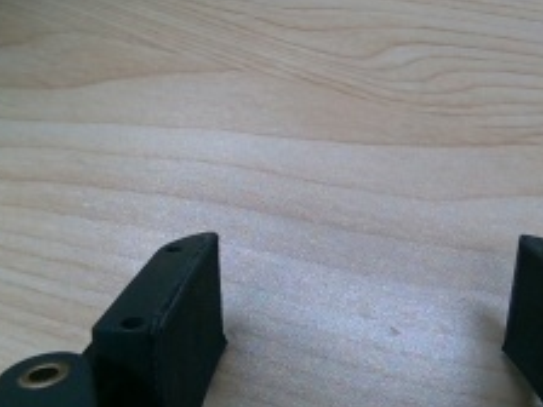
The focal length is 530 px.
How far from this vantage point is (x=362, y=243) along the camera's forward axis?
0.15 metres

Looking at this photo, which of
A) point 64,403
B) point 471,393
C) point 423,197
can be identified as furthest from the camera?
point 423,197

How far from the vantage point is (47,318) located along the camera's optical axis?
15.7cm

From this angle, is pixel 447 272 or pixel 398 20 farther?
pixel 398 20

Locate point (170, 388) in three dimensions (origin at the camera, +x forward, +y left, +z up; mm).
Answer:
(78, 15, -28)

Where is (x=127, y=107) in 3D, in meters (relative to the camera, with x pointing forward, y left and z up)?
(0.195, 0.050, 0.034)

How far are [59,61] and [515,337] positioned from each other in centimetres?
18.7

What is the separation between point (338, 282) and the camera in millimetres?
150

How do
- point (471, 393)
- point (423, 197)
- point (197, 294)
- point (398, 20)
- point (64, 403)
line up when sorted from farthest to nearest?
point (398, 20) > point (423, 197) > point (471, 393) > point (197, 294) > point (64, 403)

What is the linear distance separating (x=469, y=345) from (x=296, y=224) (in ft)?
0.20

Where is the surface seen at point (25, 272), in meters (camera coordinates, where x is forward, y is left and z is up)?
(0.166, 0.074, -0.021)

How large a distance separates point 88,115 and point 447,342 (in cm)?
14.4

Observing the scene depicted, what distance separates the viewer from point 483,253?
14.7 cm

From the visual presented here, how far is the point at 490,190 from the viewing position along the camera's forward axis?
15.7cm

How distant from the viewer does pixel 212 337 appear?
0.11 metres

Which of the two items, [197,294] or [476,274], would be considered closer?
[197,294]

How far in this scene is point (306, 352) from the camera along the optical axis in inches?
5.54

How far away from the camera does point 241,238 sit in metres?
0.16

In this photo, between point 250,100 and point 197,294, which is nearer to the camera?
point 197,294

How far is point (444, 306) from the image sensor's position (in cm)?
14.1

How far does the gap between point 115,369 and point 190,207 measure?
0.10 m

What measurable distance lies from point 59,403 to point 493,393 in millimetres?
108

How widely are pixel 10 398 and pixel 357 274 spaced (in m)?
0.10
